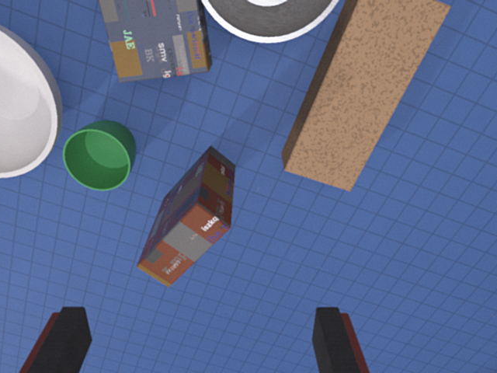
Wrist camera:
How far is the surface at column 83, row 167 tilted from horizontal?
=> approx. 84 degrees
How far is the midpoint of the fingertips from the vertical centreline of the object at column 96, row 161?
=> approx. 9 centimetres
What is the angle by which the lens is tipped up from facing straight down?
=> approx. 28 degrees
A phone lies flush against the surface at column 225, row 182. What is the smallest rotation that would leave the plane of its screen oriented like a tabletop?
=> approx. 90 degrees
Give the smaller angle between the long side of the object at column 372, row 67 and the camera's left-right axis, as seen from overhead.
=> approx. 71 degrees
